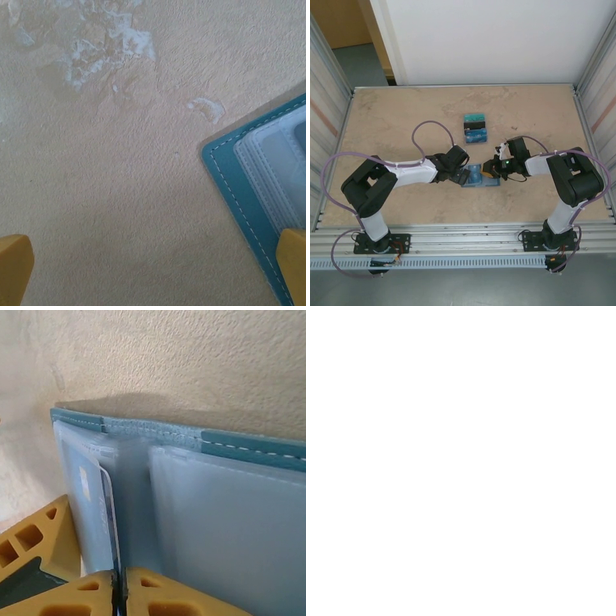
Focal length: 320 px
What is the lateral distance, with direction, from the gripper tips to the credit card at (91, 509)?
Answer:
Left 1.1 cm.
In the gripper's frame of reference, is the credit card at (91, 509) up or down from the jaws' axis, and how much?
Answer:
Up 0.6 cm.
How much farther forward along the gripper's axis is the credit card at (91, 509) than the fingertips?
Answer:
2.9 cm.
